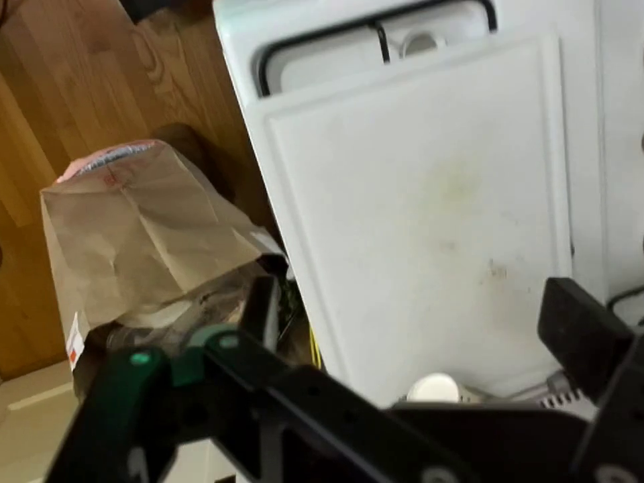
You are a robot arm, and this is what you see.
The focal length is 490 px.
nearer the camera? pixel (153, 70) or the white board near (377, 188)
The white board near (377, 188).
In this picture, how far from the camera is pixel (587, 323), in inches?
Approx. 5.3 inches.
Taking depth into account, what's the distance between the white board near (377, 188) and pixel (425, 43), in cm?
Approx. 15.7 centimetres.
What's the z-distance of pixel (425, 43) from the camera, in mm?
Approx. 494 millimetres.
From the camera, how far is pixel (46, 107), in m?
Approx. 1.360 metres.
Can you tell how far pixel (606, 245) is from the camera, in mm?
Approx. 604 millimetres.
